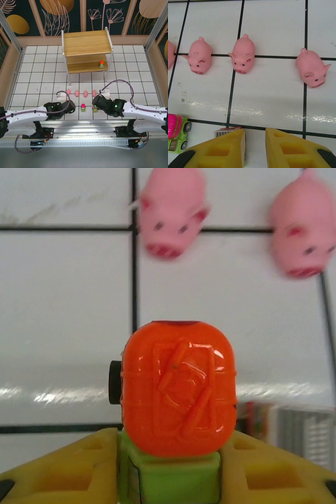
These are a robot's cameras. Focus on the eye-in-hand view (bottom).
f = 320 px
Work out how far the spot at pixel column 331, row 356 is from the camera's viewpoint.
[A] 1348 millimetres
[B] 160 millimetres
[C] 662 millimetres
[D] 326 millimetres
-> B
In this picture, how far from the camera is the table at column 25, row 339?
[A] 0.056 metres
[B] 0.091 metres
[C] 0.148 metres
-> C
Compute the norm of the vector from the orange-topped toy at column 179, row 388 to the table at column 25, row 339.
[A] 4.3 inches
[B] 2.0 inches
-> A
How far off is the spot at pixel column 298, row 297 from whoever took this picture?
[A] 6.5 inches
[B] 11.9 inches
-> A
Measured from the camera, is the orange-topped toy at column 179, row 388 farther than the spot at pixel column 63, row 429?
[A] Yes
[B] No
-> B
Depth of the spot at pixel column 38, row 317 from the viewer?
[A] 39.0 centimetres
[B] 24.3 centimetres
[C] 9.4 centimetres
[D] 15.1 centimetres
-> D
